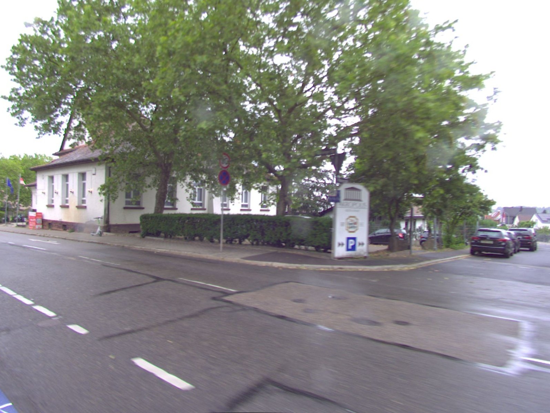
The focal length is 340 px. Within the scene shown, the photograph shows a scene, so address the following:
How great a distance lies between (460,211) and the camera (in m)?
23.0

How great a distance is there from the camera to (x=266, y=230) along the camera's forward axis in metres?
13.5

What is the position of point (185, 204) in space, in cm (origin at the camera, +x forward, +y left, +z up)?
(2738, 729, 17)

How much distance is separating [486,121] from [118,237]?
19.1m

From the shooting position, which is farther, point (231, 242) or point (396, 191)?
point (231, 242)

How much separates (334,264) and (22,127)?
48.9ft

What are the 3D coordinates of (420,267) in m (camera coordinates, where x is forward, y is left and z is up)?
(12.41, -5.03, -2.07)

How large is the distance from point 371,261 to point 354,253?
2.04ft

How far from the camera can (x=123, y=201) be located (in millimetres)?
23089

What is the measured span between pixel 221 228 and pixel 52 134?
29.5ft

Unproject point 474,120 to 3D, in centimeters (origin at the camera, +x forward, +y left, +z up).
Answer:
(967, -535, 225)

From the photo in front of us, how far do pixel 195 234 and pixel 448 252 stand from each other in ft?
47.7

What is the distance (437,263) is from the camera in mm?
14022

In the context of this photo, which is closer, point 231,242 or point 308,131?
point 308,131

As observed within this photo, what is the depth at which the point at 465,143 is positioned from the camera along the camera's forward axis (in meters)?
9.74

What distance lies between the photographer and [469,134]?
11374mm

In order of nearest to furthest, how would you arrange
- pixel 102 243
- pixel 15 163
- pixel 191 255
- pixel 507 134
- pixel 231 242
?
1. pixel 507 134
2. pixel 191 255
3. pixel 231 242
4. pixel 102 243
5. pixel 15 163

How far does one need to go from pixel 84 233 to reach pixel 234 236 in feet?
49.6

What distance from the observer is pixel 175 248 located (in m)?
14.7

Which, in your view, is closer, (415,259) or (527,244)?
(415,259)

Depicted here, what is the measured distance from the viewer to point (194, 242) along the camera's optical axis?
53.1 ft

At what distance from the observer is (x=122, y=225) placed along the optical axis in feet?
75.9

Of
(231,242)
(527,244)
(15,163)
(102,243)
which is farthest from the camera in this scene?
(15,163)
